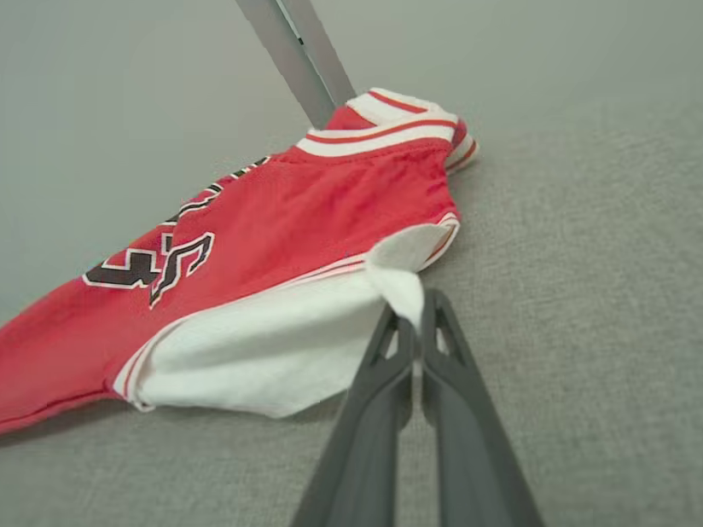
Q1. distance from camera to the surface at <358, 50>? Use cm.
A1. 49.9

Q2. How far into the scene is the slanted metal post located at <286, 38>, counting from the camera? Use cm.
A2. 51.2

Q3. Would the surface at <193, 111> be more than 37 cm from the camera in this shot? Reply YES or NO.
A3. YES

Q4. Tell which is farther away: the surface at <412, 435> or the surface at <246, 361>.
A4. surface at <246, 361>

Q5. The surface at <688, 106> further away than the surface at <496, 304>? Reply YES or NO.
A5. YES

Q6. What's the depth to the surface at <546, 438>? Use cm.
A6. 11.1

